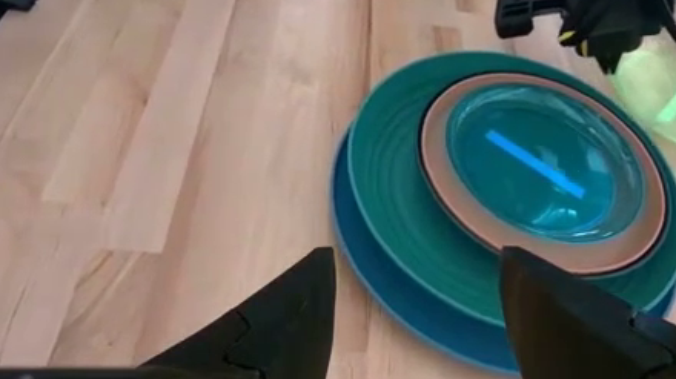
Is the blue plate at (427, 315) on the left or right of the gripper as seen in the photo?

Right

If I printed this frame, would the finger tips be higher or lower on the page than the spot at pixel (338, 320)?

Higher

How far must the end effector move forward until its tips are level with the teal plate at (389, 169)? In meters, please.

0.238 m

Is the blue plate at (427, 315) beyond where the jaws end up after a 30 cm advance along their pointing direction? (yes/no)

No

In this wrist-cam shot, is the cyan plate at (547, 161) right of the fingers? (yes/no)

Yes

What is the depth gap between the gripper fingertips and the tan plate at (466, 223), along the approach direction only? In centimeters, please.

19.3 cm

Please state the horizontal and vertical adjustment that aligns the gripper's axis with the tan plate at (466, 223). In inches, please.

1.8 in to the right and 3.3 in down

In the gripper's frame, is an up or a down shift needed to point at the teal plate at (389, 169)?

Down

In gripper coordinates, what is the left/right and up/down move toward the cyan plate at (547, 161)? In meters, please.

0.121 m to the right and 0.067 m down

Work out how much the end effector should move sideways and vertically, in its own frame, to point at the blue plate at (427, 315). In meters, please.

0.020 m to the right and 0.129 m down

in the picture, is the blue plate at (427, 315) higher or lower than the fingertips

Lower

